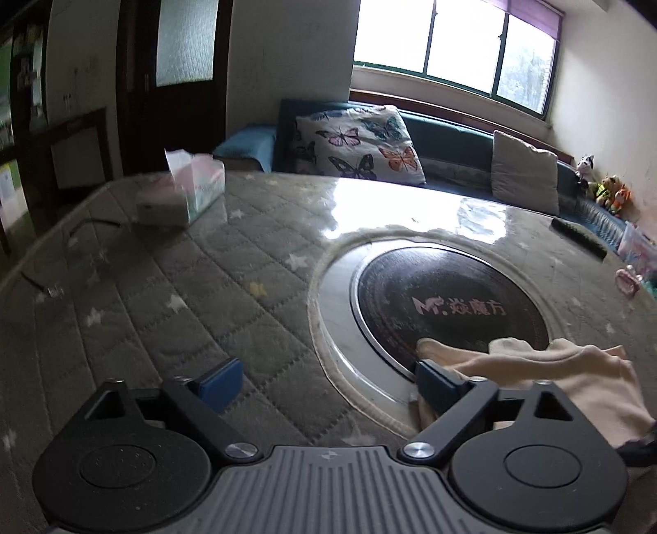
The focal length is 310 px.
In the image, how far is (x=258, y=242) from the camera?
1.152 ft

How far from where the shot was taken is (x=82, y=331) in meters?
0.214

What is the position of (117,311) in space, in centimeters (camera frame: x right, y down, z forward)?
(-20.2, 2.2, 23.9)

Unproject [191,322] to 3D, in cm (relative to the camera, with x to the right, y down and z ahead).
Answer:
(-12.0, 2.9, 24.4)

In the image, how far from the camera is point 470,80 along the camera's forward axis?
205.7 centimetres

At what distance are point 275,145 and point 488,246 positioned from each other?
1.403m

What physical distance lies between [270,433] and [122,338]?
15.5cm

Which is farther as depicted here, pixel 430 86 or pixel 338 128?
pixel 430 86

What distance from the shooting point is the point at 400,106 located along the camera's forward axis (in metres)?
1.906

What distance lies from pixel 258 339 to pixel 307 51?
6.196ft

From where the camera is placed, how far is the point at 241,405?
0.633ft

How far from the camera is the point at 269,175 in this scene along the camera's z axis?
0.537m

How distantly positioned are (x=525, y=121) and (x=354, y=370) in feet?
10.157

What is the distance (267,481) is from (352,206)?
44.4cm

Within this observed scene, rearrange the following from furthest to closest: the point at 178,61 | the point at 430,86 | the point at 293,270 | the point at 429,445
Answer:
the point at 430,86 → the point at 178,61 → the point at 293,270 → the point at 429,445

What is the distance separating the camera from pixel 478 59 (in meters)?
1.918

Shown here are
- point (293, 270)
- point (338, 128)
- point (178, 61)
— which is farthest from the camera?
point (178, 61)

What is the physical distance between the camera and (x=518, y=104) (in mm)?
2123

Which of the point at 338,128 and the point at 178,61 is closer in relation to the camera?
the point at 338,128

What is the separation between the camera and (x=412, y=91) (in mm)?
2054

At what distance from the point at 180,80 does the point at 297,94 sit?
993mm

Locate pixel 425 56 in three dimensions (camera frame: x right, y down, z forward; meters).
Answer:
(0.812, -1.979, 1.958)

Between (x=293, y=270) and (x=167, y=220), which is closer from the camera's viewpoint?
(x=293, y=270)
